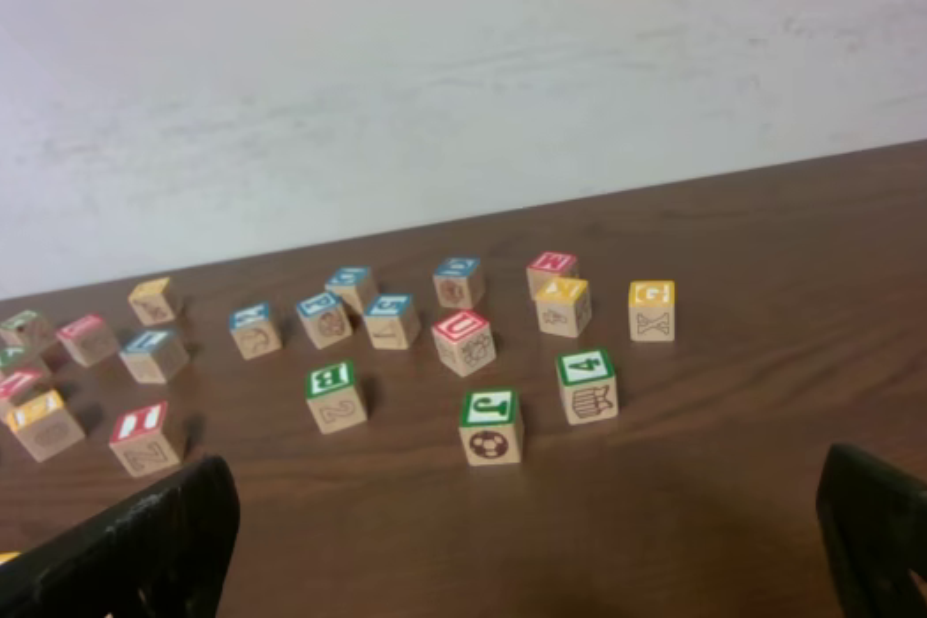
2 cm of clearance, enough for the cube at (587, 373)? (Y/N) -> N
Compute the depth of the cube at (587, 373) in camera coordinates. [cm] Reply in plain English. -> From the lens, the cube at (587, 373) is about 32.4 cm away.
